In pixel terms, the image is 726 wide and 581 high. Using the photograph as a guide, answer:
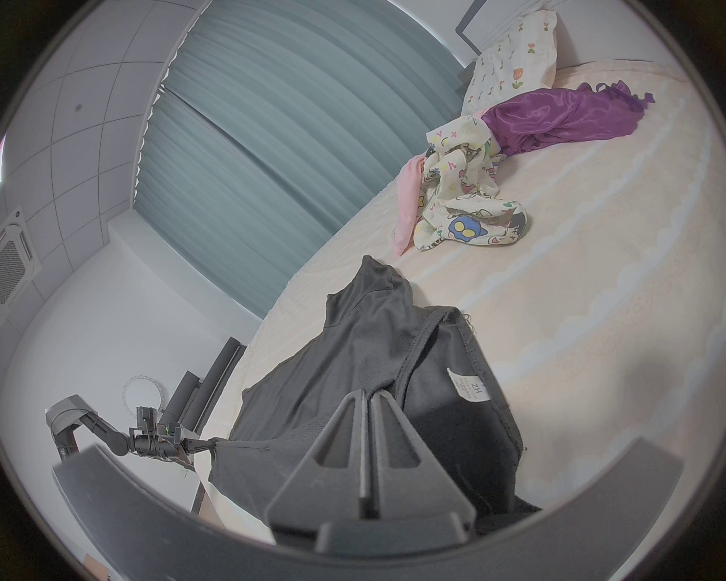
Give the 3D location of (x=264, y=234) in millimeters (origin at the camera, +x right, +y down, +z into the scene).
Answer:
(-966, -551, 1762)

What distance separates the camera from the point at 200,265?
2.004m

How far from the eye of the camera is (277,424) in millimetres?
253

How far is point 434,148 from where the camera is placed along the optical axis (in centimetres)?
22.3

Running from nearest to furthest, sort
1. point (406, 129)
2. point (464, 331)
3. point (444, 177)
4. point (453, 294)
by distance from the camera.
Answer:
1. point (464, 331)
2. point (453, 294)
3. point (444, 177)
4. point (406, 129)

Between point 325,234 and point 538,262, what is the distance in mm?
1723

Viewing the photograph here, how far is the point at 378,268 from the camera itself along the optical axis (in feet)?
1.063

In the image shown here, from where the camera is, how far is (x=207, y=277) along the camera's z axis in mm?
2112

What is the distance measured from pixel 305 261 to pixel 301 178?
796 mm

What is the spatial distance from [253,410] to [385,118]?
5.607 ft

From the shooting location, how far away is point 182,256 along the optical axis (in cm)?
189.9

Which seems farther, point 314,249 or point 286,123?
point 314,249

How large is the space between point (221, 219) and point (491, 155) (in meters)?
2.194

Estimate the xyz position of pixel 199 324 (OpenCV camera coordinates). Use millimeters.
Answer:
(-1928, 403, 1885)

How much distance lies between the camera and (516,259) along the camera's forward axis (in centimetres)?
15.0

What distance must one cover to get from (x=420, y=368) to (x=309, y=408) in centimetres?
16.1

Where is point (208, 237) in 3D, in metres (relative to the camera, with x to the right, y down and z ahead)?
(-1.692, -0.578, 1.764)

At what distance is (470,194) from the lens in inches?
8.42

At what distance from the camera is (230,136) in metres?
1.172

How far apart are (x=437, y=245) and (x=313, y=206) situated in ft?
5.073

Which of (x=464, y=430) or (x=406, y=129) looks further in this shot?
(x=406, y=129)

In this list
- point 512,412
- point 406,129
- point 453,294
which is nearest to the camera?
point 512,412

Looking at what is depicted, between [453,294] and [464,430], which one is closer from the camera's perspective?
[464,430]
